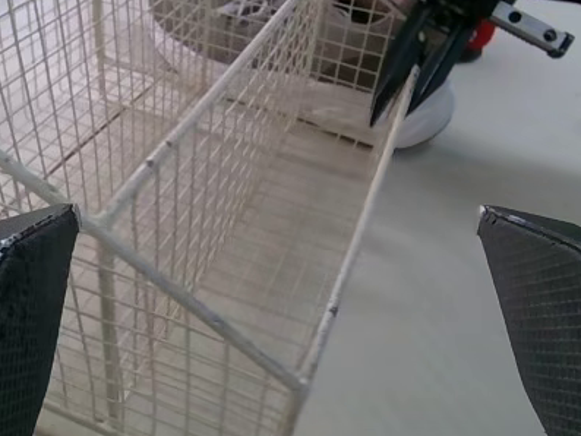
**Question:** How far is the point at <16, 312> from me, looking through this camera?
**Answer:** Maybe 0.070m.

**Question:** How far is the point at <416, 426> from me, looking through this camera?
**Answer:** Maybe 0.276m.

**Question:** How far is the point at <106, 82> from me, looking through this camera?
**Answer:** Maybe 0.426m.

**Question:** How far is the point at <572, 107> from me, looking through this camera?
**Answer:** Maybe 0.526m.

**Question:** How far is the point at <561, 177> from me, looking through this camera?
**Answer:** Maybe 0.444m.

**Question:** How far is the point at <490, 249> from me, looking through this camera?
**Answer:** Maybe 0.102m.

